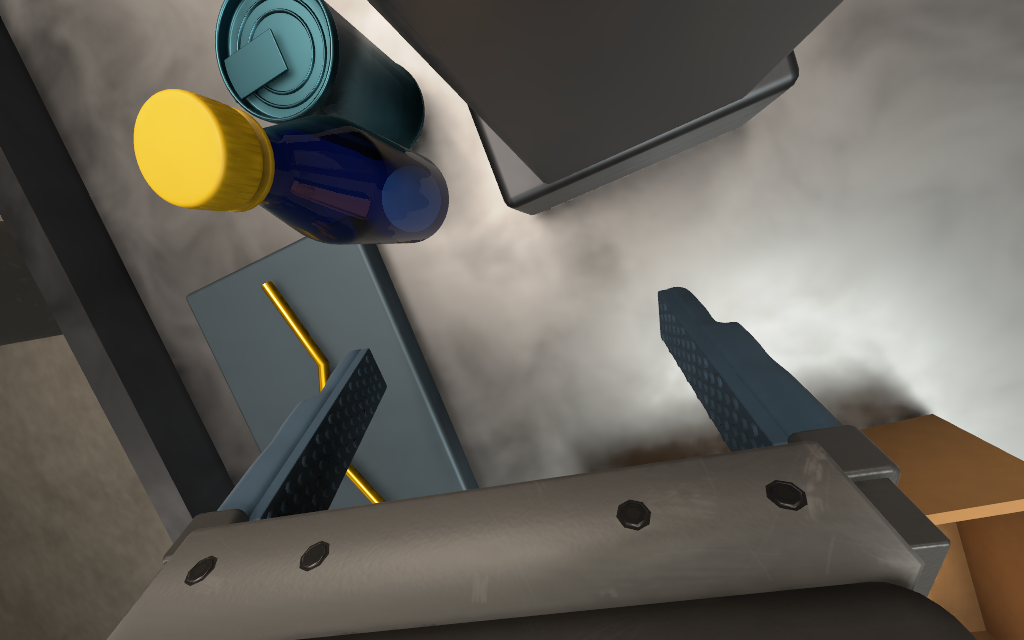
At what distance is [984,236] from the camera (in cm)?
15.7

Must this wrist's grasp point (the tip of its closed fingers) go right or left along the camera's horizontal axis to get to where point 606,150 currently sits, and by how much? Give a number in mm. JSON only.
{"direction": "right", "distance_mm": 28}

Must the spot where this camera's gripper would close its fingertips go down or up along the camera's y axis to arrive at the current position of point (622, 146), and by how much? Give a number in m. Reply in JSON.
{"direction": "up", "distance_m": 0.062}

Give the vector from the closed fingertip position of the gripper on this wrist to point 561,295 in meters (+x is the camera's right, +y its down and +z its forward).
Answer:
(0.024, -0.021, 0.043)

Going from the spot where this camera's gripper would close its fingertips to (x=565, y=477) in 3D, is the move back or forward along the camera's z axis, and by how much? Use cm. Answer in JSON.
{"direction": "back", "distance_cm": 8.9}

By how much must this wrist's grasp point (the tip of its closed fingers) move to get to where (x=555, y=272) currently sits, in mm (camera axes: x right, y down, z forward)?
(21, -32, 41)

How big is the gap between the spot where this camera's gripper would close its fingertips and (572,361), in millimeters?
58

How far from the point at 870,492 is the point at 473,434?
0.591ft

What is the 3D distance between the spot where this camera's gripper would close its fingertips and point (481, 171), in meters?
0.091

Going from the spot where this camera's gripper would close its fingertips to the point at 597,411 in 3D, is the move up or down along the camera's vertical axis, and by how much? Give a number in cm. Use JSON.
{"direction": "down", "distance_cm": 3.9}

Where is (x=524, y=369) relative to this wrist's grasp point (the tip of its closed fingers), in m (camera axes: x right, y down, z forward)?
(0.006, 0.017, 0.054)

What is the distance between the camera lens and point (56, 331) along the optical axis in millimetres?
580

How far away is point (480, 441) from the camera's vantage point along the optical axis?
222mm

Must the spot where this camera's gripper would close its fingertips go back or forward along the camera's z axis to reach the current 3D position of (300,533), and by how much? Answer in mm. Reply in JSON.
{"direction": "back", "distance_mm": 86}

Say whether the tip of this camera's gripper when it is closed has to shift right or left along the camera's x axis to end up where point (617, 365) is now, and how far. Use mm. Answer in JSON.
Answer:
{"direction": "right", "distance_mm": 52}

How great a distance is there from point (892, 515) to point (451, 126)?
201 mm

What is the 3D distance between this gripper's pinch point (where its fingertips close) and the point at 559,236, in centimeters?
6.6

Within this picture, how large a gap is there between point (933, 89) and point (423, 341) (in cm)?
24.1

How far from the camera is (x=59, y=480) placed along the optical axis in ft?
5.087

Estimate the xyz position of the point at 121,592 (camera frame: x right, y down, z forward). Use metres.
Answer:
(-1.579, 1.102, 1.606)
